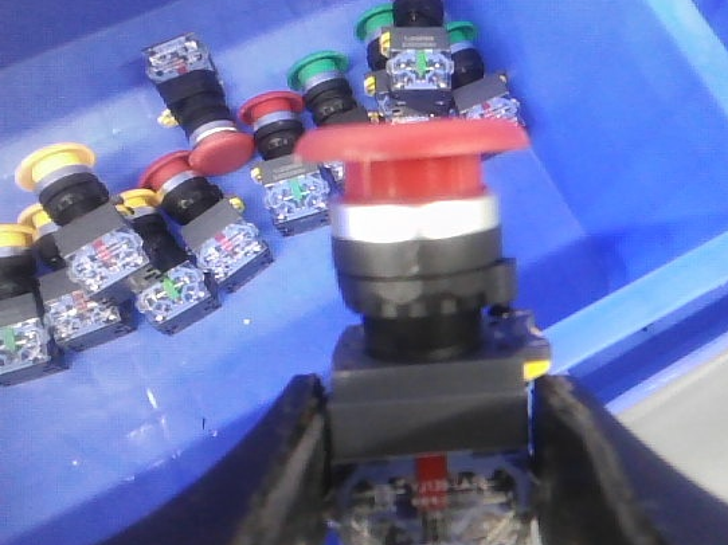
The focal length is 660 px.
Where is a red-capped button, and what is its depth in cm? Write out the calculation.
Position in the image: (427, 160)
Opposite edges: (411, 125), (415, 202)
Span in the image = sqrt((415 - 411)^2 + (202 - 125)^2) = 77 px
Real span ≈ 1.1 cm
Depth = focal length * real span / span in the image = 660 * 1.1 / 77 = 9.4 cm
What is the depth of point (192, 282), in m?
0.352
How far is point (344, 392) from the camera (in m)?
0.102
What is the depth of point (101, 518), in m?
0.340
